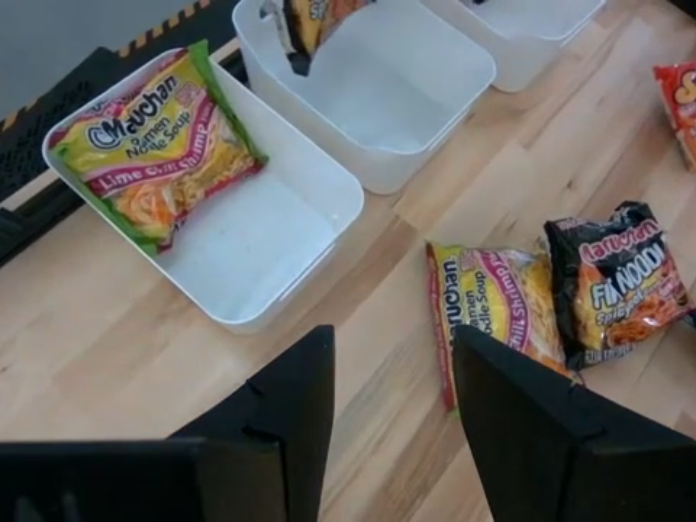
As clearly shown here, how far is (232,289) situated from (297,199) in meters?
0.10

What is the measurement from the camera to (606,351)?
0.36 m

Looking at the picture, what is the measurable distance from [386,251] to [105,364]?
23.9cm

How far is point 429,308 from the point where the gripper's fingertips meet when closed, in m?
0.29

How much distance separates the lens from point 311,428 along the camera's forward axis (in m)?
0.08

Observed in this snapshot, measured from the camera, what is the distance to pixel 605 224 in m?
0.39

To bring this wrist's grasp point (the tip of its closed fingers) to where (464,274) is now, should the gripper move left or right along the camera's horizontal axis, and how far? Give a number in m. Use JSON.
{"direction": "right", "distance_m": 0.083}

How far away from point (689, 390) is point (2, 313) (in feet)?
1.84

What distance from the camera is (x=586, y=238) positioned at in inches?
14.86

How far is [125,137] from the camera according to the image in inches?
12.83

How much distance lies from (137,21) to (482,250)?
1.50 metres

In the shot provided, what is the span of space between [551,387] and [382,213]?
356mm

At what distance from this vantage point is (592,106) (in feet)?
1.66

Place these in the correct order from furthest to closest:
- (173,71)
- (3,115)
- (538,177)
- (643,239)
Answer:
(3,115), (538,177), (643,239), (173,71)

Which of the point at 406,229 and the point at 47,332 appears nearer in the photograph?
the point at 47,332

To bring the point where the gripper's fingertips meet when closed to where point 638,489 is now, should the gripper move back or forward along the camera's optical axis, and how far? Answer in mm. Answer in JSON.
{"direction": "back", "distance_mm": 62}

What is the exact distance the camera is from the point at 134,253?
14.95 inches

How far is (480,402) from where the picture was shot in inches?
3.46

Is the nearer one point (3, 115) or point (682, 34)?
point (682, 34)

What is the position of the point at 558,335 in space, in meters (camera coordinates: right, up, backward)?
(0.167, -0.059, -0.369)

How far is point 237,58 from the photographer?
43.6 cm

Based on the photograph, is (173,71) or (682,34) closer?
(173,71)

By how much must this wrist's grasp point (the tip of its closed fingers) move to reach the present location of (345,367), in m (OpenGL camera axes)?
(-0.013, -0.064, -0.260)

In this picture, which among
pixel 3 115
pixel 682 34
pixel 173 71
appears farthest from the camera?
pixel 3 115

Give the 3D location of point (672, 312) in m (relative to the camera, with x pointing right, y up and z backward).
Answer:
(0.264, -0.042, -0.377)

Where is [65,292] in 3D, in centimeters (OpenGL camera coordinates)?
(-21.8, -2.4, -36.2)

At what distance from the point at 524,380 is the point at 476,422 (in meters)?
0.02
